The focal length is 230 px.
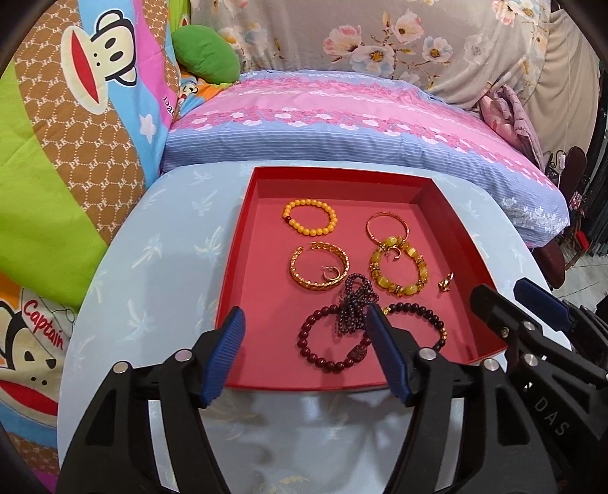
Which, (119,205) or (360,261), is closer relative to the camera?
(360,261)

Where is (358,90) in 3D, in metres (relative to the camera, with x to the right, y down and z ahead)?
(0.207, -0.593, 0.728)

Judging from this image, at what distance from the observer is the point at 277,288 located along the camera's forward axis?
218mm

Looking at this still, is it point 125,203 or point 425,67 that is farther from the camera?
point 425,67

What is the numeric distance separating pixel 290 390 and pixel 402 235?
22.5 centimetres

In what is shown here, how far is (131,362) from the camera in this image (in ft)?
0.505

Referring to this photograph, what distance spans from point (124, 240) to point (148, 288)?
10.6 centimetres

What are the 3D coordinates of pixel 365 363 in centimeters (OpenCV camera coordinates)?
(5.1, 9.7, 17.2)

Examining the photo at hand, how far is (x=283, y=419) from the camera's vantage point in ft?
0.465

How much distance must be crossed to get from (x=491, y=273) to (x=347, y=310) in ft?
0.706

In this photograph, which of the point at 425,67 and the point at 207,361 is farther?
the point at 425,67

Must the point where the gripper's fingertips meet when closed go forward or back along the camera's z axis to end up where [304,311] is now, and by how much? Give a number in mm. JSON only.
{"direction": "forward", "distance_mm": 73}

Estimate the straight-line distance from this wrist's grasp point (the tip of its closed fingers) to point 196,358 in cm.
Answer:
7.2

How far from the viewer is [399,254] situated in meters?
0.247

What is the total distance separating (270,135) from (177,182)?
0.625 ft

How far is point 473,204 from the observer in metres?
0.333

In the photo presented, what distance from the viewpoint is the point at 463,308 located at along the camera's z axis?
0.202m

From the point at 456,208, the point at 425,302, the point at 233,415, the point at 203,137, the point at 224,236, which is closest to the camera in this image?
the point at 233,415

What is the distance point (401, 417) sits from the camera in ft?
0.459

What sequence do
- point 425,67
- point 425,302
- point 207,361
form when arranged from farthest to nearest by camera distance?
point 425,67
point 425,302
point 207,361

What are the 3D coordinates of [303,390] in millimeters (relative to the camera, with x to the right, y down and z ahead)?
(-1, 84, 119)

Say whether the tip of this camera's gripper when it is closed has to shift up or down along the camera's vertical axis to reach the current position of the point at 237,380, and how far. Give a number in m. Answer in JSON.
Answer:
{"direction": "down", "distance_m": 0.072}

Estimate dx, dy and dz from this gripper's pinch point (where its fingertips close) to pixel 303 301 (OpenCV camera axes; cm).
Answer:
(0.0, 1.6, 8.0)

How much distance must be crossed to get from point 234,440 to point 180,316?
124 mm

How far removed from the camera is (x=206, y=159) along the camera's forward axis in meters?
0.418

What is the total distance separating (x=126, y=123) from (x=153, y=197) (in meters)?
0.141

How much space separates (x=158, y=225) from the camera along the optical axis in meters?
0.273
